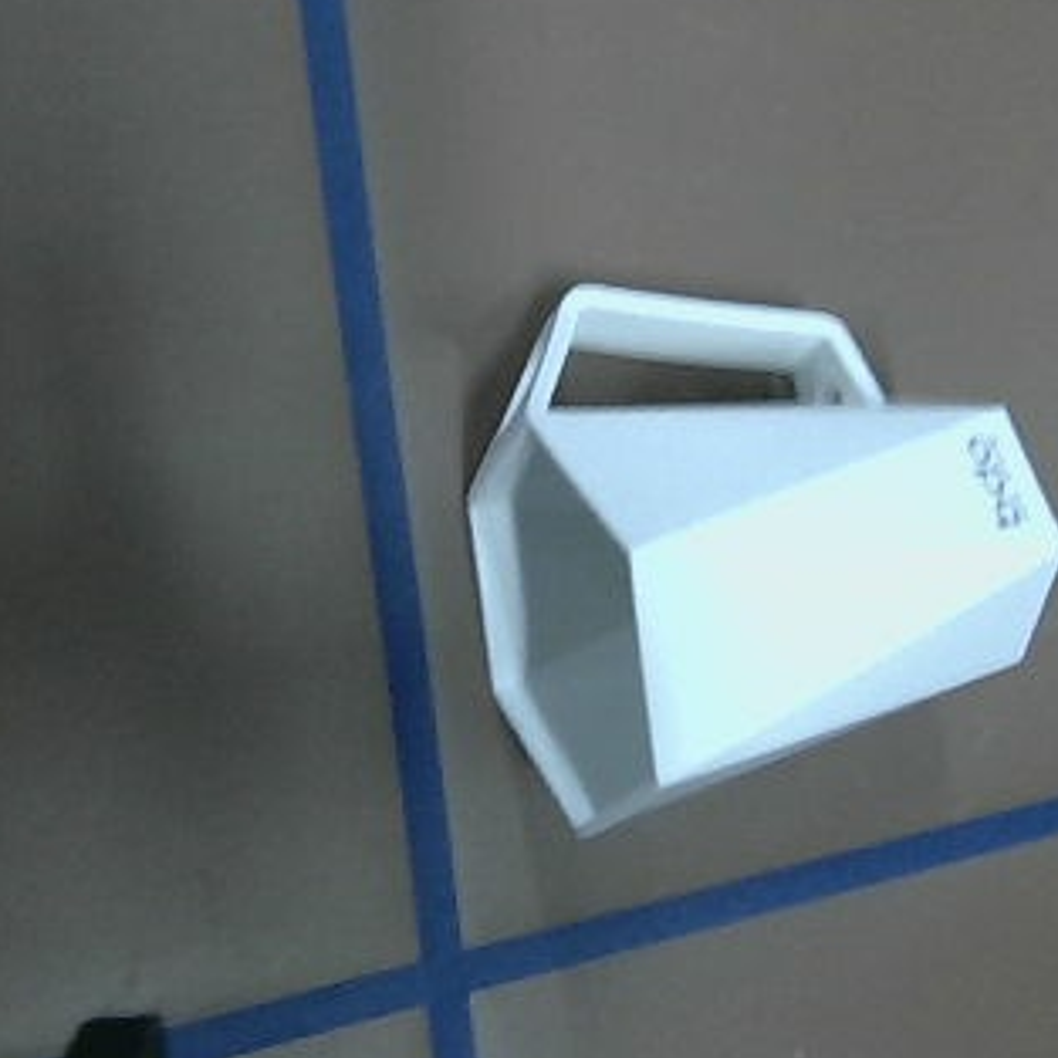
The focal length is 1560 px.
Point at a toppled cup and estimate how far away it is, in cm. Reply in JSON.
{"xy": [762, 583], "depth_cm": 29.6}
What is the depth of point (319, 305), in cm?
33.4
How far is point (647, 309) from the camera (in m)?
0.345
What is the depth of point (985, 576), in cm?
31.8
